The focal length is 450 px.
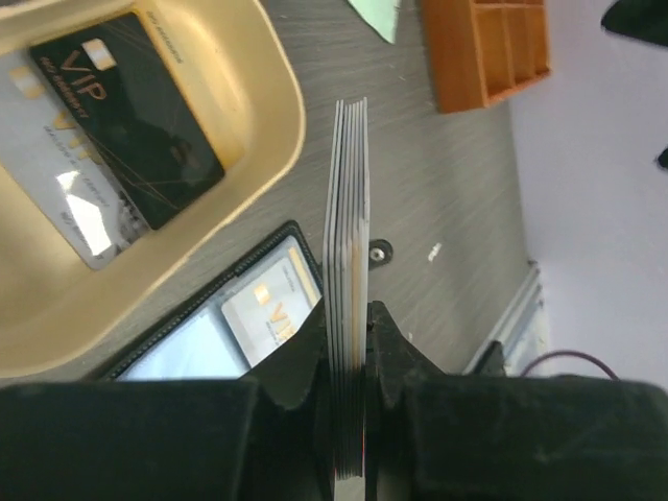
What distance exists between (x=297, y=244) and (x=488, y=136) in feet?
1.21

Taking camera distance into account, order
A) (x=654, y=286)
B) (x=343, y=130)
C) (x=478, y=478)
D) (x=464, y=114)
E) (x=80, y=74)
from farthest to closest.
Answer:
(x=654, y=286), (x=464, y=114), (x=80, y=74), (x=343, y=130), (x=478, y=478)

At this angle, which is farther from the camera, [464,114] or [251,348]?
[464,114]

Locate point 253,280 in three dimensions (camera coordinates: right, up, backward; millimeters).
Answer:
(-45, -17, -258)

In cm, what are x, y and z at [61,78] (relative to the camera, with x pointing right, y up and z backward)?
(-10.8, 6.8, -18.3)

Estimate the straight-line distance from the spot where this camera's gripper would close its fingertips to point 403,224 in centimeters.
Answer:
26.2

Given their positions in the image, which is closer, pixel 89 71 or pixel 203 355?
pixel 89 71

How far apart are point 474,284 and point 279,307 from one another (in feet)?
1.06

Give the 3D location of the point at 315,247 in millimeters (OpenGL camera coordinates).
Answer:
(-12, 2, -314)

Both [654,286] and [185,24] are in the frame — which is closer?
[185,24]

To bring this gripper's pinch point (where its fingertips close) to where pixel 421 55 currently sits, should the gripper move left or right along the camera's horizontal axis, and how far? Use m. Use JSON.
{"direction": "right", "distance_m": 0.078}

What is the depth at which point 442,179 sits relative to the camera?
0.46m

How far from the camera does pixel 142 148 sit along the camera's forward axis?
0.21m

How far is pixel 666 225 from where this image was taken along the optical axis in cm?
58.7

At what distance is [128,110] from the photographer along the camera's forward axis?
204 millimetres

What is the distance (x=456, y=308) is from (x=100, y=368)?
37.3 centimetres

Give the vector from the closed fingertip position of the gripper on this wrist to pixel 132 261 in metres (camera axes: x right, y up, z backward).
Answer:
(-0.096, 0.014, -0.058)

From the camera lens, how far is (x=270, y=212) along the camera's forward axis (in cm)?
28.3

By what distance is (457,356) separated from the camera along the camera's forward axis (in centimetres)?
49.3

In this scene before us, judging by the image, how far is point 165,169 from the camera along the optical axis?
21.7 cm

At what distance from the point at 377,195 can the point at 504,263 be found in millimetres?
315

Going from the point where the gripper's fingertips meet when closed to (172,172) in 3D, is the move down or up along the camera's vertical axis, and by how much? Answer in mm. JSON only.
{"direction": "up", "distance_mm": 56}

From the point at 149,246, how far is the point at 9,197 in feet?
0.18

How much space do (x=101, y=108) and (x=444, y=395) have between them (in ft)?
0.68

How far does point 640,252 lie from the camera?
24.43 inches

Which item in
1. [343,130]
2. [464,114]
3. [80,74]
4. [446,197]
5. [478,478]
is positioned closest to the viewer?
[478,478]

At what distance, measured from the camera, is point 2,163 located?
0.17m
